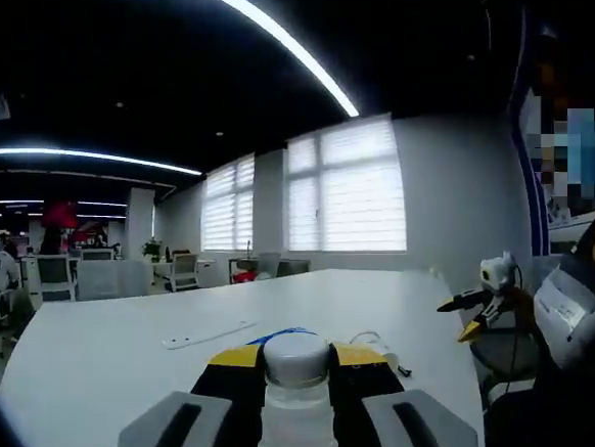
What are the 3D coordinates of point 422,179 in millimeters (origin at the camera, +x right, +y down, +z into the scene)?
(1358, -512, 2050)

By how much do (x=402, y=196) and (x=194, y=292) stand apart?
7.226ft

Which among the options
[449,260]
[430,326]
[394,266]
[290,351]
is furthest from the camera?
[394,266]

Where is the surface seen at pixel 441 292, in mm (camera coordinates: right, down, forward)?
(685, 309, 825)

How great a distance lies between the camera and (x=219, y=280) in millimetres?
3233

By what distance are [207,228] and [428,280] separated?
413.8 cm

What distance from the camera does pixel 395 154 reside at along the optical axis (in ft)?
7.540

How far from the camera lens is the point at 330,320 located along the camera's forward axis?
608 millimetres

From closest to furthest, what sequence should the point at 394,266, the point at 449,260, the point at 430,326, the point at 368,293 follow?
the point at 430,326 → the point at 368,293 → the point at 449,260 → the point at 394,266

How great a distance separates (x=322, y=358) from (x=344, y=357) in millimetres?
11

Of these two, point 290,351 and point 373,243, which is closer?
point 290,351

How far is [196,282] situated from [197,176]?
2.658 metres

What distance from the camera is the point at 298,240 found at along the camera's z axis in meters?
2.947

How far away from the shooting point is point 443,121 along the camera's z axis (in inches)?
74.60

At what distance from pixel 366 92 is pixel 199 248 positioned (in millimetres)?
4152

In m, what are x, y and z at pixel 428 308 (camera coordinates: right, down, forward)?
(0.469, 0.291, 0.622)

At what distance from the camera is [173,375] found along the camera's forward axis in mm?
267

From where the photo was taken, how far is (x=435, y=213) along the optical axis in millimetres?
1939

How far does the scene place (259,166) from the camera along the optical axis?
3513mm

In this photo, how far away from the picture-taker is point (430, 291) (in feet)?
2.870

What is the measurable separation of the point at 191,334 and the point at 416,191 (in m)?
2.348

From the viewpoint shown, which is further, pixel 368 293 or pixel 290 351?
pixel 368 293

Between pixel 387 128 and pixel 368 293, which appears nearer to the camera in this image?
pixel 368 293
